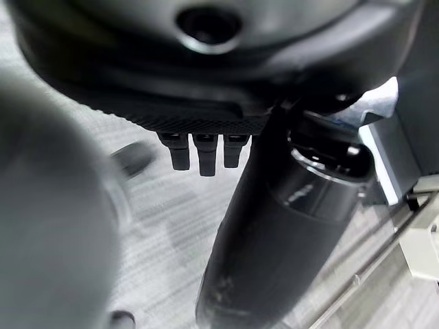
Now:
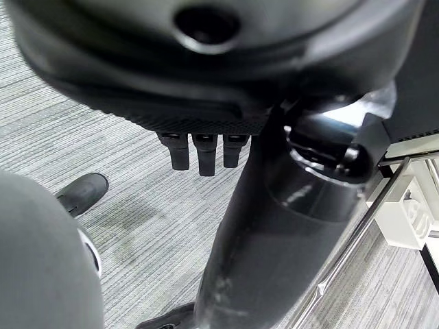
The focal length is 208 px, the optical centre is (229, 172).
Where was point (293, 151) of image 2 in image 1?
on the gripper
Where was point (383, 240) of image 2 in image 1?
[408, 270]
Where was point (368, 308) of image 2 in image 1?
out of view
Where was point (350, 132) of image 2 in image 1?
on the gripper
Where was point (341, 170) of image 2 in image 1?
on the gripper
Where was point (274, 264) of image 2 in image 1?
on the gripper
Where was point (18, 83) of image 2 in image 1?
hidden
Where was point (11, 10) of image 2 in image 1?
on the gripper
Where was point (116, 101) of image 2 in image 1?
on the gripper
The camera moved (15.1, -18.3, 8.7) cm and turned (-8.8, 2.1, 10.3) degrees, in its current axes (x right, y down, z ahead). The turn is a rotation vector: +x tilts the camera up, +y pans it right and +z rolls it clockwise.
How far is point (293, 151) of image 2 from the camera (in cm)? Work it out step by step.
Same point in image 1: it moves with the camera, so can't triangulate
Estimated depth ≈ 6.5 cm
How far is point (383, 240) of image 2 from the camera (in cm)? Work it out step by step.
Same point in image 1: (408, 270)
Lens distortion: small
Without the rotation = (408, 270) rotated by (8.8, -2.1, -10.3) degrees = (398, 202)
Parallax in y = 202 − 240 = -38 px
Pixels from centre = 202 − 172 = 30 px
Depth = (focal length × move down − pixels from centre × move ahead) / parallax = (208 × (-18.3) − 30 × 8.7) / (-38) = (-3806.4 − 261) / (-38) = -4067.4 / (-38) = 107.0 cm
